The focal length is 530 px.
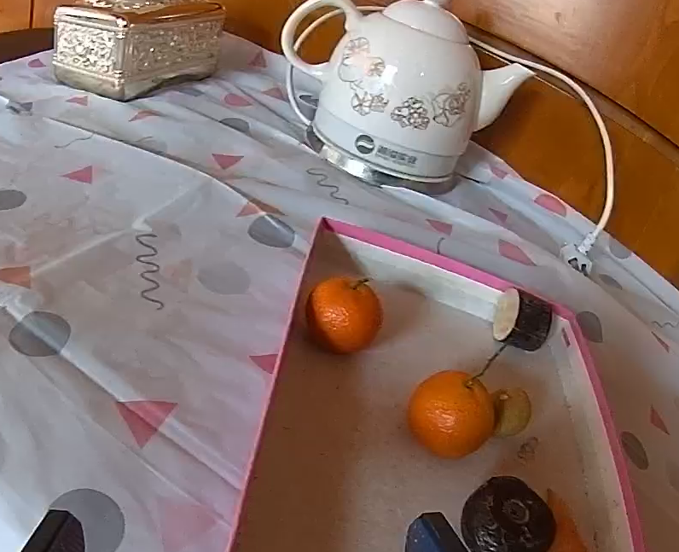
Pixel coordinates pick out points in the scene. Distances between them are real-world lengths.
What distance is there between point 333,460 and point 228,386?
0.193 feet

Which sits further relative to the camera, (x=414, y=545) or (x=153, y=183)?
(x=153, y=183)

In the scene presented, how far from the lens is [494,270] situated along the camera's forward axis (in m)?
0.383

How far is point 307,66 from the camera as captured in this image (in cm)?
48.0

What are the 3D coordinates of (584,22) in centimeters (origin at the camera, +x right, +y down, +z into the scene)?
(26.8, -27.7, 46.9)

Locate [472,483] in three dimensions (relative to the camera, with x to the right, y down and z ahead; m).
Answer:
(0.065, 0.094, 0.228)

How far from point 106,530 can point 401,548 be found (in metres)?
0.115

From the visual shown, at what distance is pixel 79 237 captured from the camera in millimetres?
285

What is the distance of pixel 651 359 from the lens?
0.392m

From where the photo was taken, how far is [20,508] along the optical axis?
15.1cm

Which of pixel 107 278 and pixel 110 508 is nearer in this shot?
pixel 110 508

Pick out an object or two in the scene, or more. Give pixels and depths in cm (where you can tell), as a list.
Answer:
- silver tissue box (136, 46): 46.3 cm
- dark round fruit (507, 521): 18.8 cm
- white electric kettle (397, 110): 43.6 cm
- pink-rimmed tray (279, 400)

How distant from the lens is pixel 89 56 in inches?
18.35

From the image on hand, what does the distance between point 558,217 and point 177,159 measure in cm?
38.5

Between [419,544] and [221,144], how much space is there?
396 mm

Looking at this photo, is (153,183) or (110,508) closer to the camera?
(110,508)

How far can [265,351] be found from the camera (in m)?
0.257

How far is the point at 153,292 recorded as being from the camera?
0.266 m
